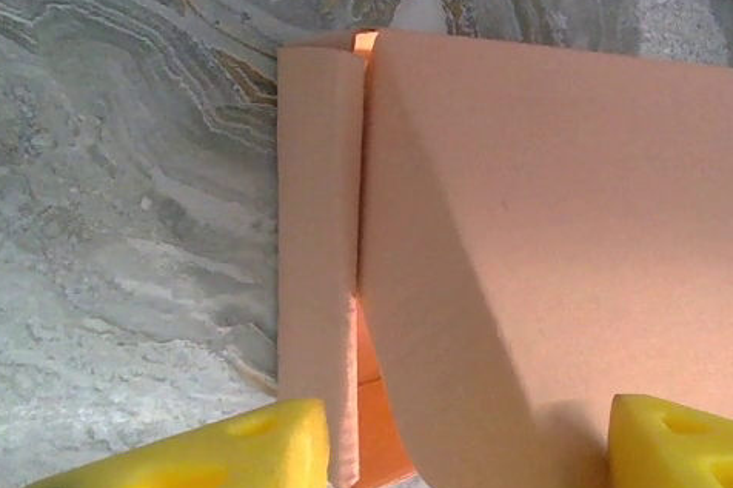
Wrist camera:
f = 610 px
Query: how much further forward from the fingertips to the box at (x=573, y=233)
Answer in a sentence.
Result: The box at (x=573, y=233) lies ahead of the gripper tips, along the gripper axis, by 1.6 inches.
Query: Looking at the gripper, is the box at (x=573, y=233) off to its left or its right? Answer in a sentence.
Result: Compared with the jaws, the box at (x=573, y=233) is off to the right.
